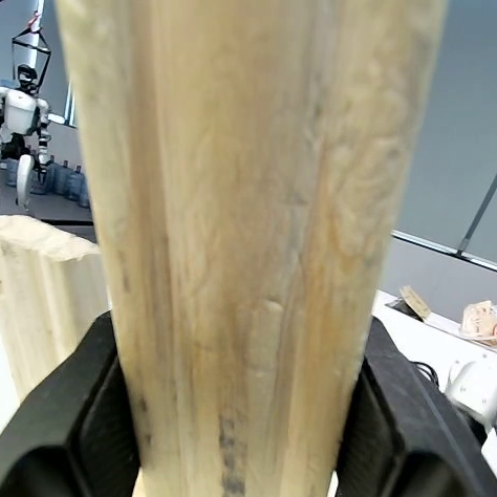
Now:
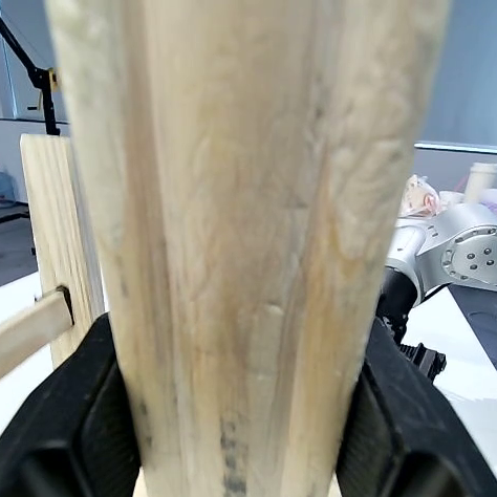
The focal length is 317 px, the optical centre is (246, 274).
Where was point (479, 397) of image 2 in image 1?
out of view
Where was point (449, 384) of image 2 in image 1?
out of view
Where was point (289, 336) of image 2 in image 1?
moved
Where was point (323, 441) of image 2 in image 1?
moved
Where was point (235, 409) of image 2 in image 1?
moved
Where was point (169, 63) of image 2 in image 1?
moved
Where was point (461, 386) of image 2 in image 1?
out of view
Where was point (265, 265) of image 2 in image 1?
moved
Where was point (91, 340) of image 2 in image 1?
on the gripper
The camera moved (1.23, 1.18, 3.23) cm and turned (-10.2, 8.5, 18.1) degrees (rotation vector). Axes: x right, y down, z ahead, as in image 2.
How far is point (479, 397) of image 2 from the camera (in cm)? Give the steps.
Same point in image 1: out of view, so can't triangulate
Estimated depth ≈ 35.7 cm
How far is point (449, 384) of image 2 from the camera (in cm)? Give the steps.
Same point in image 1: out of view, so can't triangulate
Estimated depth ≈ 37.3 cm
